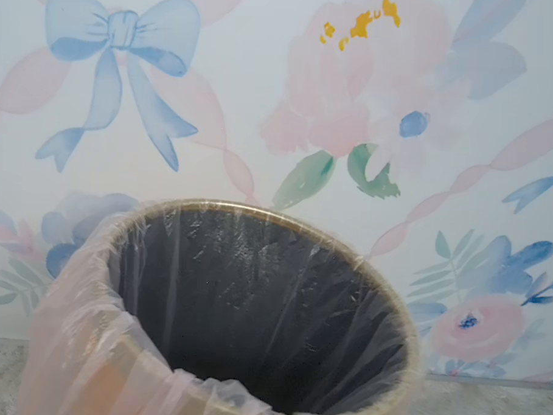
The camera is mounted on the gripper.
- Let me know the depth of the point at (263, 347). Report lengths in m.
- The point at (263, 347) sits about 0.416 m away.
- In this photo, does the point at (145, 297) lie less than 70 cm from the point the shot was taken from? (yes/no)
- yes
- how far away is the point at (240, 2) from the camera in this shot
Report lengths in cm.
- That's 40.3 cm.
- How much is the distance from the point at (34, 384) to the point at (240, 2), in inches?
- Looks like 13.7 in.
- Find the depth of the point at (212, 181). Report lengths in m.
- Around 0.471 m.
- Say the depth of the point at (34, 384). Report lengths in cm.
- 20.4 cm.
